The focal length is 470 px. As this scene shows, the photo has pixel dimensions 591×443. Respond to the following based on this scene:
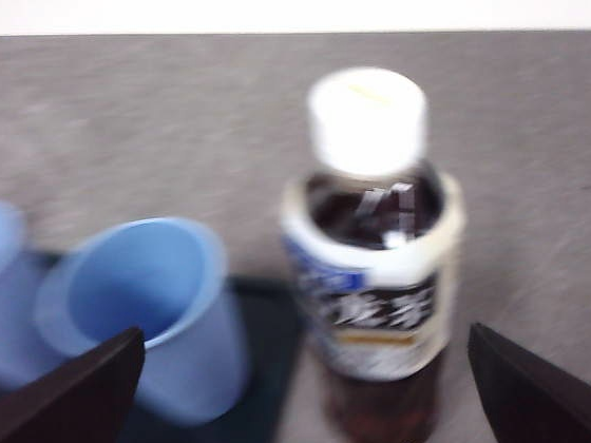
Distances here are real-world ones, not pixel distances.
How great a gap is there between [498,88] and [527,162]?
12.2 centimetres

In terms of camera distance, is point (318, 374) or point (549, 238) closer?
point (318, 374)

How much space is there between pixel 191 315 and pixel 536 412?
0.492ft

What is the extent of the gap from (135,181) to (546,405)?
427 mm

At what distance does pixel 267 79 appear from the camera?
0.568m

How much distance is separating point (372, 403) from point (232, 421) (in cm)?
10.7

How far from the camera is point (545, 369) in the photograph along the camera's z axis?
0.093m

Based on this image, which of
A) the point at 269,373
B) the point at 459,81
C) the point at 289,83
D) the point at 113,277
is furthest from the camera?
the point at 289,83

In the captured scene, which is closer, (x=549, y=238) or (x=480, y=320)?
(x=480, y=320)

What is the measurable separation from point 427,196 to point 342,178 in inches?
1.07

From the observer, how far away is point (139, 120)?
1.756 feet

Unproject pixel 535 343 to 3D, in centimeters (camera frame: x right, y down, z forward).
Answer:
(14.9, 7.6, 29.4)

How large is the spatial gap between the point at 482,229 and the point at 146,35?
0.561 metres

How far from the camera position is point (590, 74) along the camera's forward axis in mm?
491

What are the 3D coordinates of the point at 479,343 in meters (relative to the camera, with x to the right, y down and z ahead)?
(0.044, 0.029, 0.113)

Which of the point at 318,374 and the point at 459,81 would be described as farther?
the point at 459,81

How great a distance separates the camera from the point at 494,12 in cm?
56.2

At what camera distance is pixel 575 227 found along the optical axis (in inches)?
13.89

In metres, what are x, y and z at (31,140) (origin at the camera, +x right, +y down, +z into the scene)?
(-0.290, -0.089, 0.533)

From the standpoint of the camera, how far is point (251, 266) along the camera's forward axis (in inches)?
14.45

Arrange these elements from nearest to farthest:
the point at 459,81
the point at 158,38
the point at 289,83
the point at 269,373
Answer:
the point at 269,373
the point at 459,81
the point at 289,83
the point at 158,38

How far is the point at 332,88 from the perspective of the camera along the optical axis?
5.34 inches

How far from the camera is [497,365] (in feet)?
0.339
